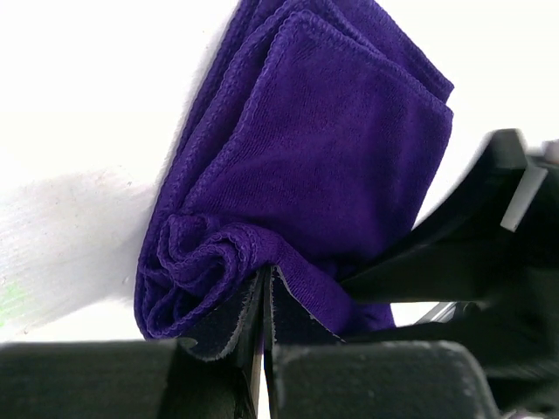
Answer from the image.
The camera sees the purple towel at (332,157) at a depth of 169 mm.
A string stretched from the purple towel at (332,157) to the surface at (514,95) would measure 219 mm.
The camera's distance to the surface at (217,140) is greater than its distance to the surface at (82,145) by 23 mm.
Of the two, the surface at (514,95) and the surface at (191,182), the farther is the surface at (514,95).
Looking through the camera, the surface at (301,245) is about 176 mm away.
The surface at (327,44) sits 140 mm from the camera.
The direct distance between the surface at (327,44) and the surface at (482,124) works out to 194 mm.
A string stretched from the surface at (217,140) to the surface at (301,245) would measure 71 mm.
